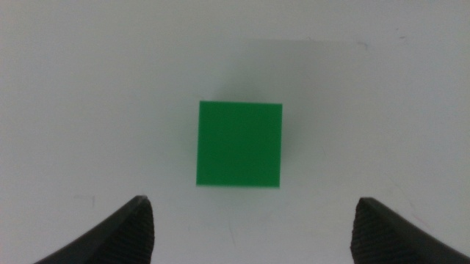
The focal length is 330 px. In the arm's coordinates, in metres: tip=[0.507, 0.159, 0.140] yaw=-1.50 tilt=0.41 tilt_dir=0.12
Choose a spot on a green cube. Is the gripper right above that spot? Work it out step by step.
Green cube: at (240, 144)
Where the gripper would land: (249, 191)
Gap right in the image ≈ -0.005 m
Gap up in the image ≈ 0.028 m
Image right, in the arm's axes = (cos(yaw), sin(yaw)) = (cos(-1.50), sin(-1.50)) = (0.071, -0.997)
Image up, in the arm's axes = (-sin(yaw), cos(yaw)) = (0.997, 0.071)
Move = gap right * image right + gap up * image up = -0.005 * (0.071, -0.997) + 0.028 * (0.997, 0.071) = (0.028, 0.007) m
New position = tip + move = (0.507, 0.159) + (0.028, 0.007) = (0.535, 0.166) m
Length of the move = sqrt(0.028^2 + 0.007^2) = 0.029 m
Lined up (within 0.02 m)? 0.029 >= 0.02, so no
